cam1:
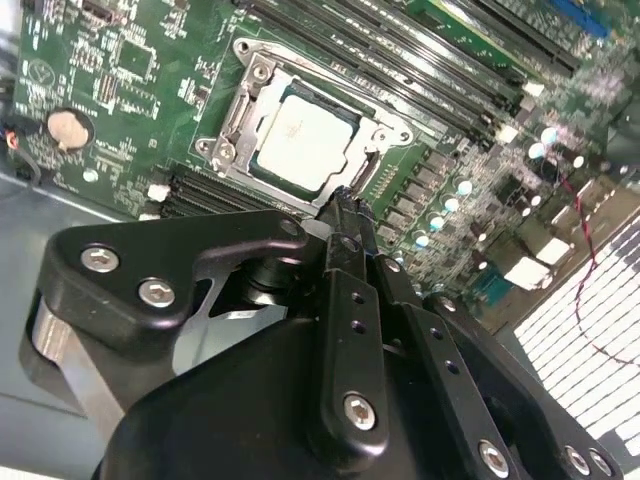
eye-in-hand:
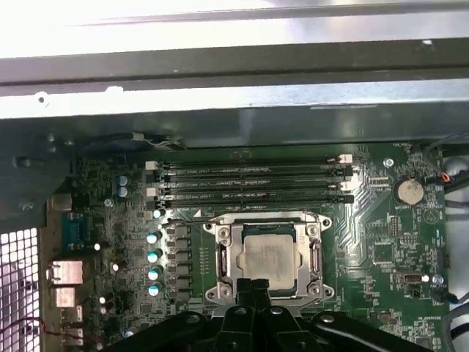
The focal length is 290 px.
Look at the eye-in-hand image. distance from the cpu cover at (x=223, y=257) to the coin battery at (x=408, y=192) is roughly 15.3 cm
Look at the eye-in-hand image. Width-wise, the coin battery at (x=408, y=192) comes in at 2.3 cm.
